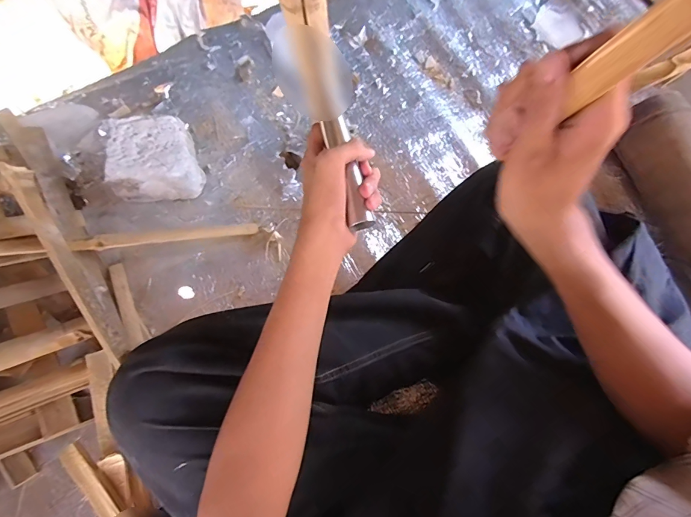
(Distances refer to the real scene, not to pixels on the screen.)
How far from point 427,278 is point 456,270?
0.039 meters

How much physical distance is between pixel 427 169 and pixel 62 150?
65.5 centimetres

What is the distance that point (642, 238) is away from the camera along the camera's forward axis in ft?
1.406

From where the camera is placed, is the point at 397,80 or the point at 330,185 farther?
the point at 397,80

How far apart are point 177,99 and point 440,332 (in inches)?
24.67

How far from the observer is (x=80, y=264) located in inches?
21.55

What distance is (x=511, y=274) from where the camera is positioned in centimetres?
44.5

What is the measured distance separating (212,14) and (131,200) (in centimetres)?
88.5

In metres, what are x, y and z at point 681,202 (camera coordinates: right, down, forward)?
(0.483, -0.081, 0.555)

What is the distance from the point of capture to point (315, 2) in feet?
1.348

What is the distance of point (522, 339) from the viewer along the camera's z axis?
403 millimetres

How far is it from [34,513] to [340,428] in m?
0.438

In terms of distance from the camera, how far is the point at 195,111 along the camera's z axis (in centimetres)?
71.3

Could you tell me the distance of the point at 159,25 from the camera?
1.114 metres

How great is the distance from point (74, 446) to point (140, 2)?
1133 mm

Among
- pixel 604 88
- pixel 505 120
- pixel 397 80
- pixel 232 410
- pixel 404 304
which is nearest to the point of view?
pixel 604 88

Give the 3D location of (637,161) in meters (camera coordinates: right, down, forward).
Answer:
(0.459, -0.153, 0.606)

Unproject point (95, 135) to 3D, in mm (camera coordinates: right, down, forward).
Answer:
(-441, -217, 680)

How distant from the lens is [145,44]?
1.185 metres

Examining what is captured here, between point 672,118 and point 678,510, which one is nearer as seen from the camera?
point 678,510

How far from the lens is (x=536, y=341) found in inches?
16.05

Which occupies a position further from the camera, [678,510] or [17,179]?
[17,179]

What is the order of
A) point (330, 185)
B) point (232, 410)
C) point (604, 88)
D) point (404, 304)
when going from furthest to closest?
1. point (404, 304)
2. point (330, 185)
3. point (232, 410)
4. point (604, 88)
